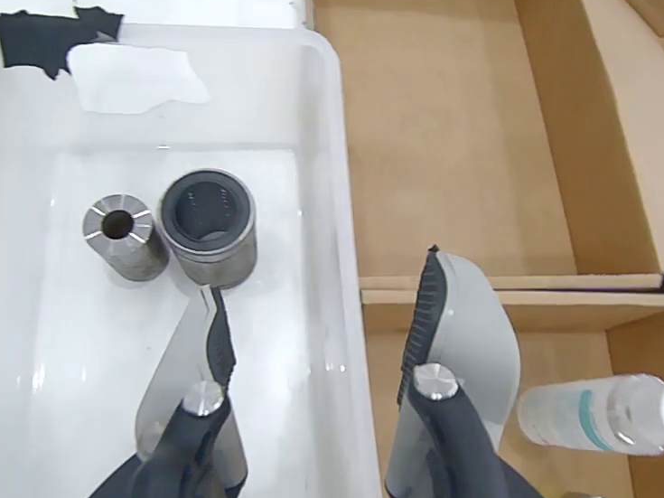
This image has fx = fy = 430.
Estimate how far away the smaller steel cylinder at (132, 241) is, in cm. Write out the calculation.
Actual span ≈ 5.7 cm
Edges: (94, 202), (162, 271)
Span in the image = √((162 - 94)² + (271 - 202)²) = 97 px
Distance from the camera = focal length · actual span / span in the image = 430 · 5.7 / 97 = 25.3 cm
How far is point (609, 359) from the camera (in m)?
0.32
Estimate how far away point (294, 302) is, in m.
0.30
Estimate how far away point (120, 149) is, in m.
0.31
